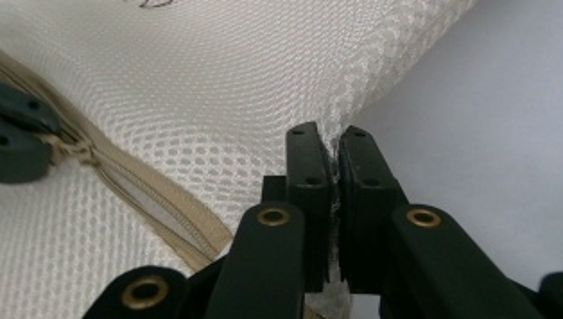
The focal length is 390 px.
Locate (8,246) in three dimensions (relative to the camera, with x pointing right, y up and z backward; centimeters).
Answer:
(-8.8, -2.8, -12.8)

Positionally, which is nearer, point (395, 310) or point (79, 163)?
point (395, 310)

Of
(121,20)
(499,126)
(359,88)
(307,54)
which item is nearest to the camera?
(359,88)

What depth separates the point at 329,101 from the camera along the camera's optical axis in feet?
0.395

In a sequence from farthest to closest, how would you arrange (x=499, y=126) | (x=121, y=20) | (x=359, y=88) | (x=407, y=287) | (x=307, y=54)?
(x=121, y=20)
(x=307, y=54)
(x=499, y=126)
(x=359, y=88)
(x=407, y=287)

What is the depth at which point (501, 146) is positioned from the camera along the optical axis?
5.58 inches

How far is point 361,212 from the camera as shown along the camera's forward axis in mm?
77

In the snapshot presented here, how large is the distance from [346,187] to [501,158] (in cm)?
8.5

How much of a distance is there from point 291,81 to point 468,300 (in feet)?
0.431

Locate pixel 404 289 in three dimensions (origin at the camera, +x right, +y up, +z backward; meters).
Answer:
(0.022, -0.023, -0.068)

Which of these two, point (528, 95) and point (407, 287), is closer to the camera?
point (407, 287)

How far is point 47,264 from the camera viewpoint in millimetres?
120

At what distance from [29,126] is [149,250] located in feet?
0.147

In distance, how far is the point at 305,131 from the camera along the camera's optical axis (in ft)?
0.350

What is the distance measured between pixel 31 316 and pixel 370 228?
0.325 ft

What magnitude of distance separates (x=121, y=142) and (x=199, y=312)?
83mm

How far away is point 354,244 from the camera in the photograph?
0.079 meters

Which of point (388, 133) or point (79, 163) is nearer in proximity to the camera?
point (79, 163)

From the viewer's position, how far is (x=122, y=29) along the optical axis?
208 millimetres

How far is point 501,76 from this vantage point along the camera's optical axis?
155 mm

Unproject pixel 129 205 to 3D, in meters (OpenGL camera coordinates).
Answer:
(-0.046, -0.014, -0.120)

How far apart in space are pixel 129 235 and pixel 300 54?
110 mm

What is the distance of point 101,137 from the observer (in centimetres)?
13.5
